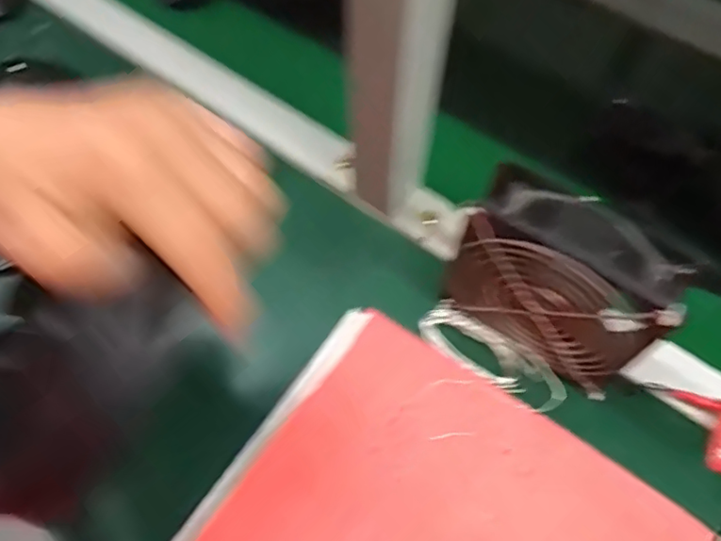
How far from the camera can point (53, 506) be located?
0.37 meters

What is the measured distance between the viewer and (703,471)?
353mm

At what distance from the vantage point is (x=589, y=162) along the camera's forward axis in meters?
0.51

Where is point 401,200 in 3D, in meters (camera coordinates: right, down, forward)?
(0.031, -0.053, 0.430)

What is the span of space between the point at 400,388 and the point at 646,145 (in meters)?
0.30

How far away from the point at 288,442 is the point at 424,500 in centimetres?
8.7

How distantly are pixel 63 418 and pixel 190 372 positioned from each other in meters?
0.08

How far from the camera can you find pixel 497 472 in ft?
1.10

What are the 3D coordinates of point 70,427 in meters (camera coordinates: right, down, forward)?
(-0.190, 0.103, 0.375)

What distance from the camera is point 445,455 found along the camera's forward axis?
13.44 inches

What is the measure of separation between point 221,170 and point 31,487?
29.0 cm

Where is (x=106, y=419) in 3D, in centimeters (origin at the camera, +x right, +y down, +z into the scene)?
(-17.2, 10.1, 38.8)

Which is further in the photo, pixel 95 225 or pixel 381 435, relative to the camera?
pixel 381 435

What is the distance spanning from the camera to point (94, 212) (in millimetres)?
184

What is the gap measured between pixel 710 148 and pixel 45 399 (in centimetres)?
52.5

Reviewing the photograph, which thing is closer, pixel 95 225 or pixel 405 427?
pixel 95 225

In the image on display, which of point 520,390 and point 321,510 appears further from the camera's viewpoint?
point 520,390

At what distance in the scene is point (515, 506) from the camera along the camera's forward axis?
326mm

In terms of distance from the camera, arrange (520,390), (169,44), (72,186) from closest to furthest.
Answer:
(72,186) < (520,390) < (169,44)

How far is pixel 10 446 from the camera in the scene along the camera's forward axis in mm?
355

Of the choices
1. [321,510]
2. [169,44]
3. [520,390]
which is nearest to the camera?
[321,510]

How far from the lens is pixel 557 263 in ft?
0.99
